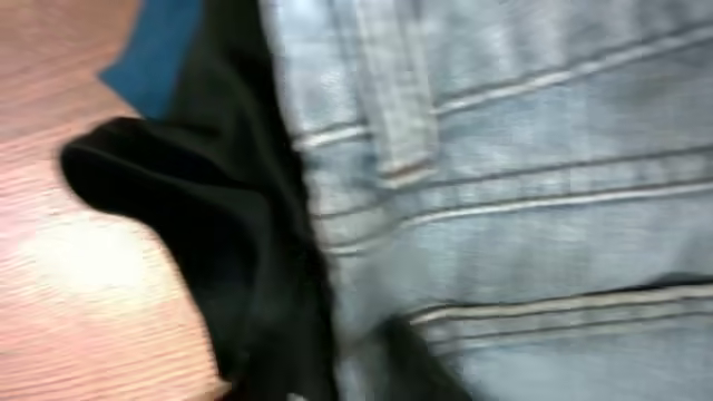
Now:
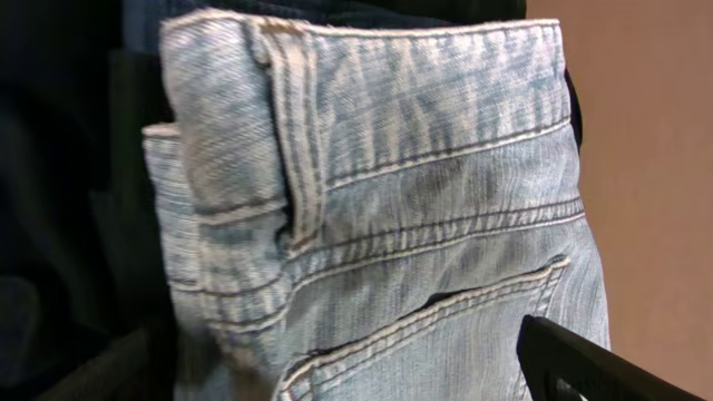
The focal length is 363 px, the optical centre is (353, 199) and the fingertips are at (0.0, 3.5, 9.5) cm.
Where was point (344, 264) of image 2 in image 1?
[484, 204]
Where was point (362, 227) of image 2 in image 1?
[509, 160]
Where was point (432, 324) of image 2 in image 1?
[668, 318]
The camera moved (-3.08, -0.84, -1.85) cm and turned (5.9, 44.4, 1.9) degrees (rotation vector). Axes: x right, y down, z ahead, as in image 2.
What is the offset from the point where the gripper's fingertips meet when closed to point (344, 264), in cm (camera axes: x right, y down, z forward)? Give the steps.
Same point in image 1: (484, 204)
Lens distortion: small
Without the rotation = (484, 204) rotated by (-5.9, -44.4, -1.9) degrees = (188, 245)
Disparity in x = 188 − 344 = -156 px
Pixels from centre = 188 − 353 = -165 px
Depth = (focal length × move right − pixels from centre × move ahead) / disparity = (363 × (-3.08) − (-165) × (-1.85)) / (-156) = (-1118.04 − 305.25) / (-156) = -1423.29 / (-156) = 9.1 cm
Right of the camera = (x − centre x) × depth / focal length = (344 − 353) × 9.1 / 363 = -0.2 cm
Down from the camera = (y − centre y) × depth / focal length = (264 − 199) × 9.1 / 363 = 1.6 cm
From the fingertips = (right, down, depth) − fingertips = (-0.2, 1.6, 9.1) − (0.0, 3.5, 9.5) = (-0.2, -1.9, -0.4) cm
If I closed now, would that point be between the fingertips? no
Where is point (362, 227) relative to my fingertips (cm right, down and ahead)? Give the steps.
Same point in image 1: (509, 160)
Lens distortion: small
Without the rotation = (509, 160) rotated by (-5.9, -44.4, -1.9) degrees = (212, 200)
Disparity in x = 212 − 362 = -150 px
Pixels from centre = 212 − 353 = -141 px
Depth = (focal length × move right − pixels from centre × move ahead) / disparity = (363 × (-3.08) − (-141) × (-1.85)) / (-150) = (-1118.04 − 260.85) / (-150) = -1378.89 / (-150) = 9.2 cm
Right of the camera = (x − centre x) × depth / focal length = (362 − 353) × 9.2 / 363 = 0.2 cm
Down from the camera = (y − centre y) × depth / focal length = (227 − 199) × 9.2 / 363 = 0.7 cm
From the fingertips = (right, down, depth) − fingertips = (0.2, 0.7, 9.2) − (0.0, 3.5, 9.5) = (0.2, -2.8, -0.3) cm
If I closed now, would that point be between the fingertips? no
